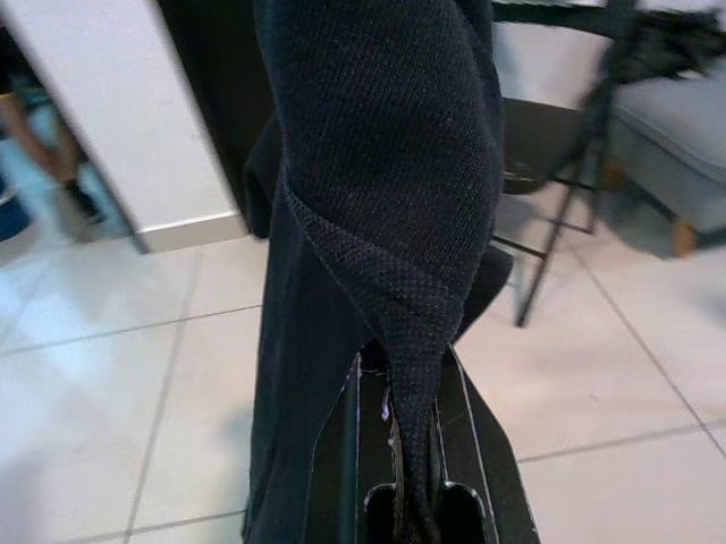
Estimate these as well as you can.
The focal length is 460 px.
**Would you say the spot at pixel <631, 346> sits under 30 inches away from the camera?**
no

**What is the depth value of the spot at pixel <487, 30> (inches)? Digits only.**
4.3

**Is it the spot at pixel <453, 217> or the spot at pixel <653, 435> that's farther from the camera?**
spot at pixel <653, 435>

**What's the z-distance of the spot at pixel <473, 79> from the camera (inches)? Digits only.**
3.5

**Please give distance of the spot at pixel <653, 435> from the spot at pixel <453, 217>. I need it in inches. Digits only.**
35.5

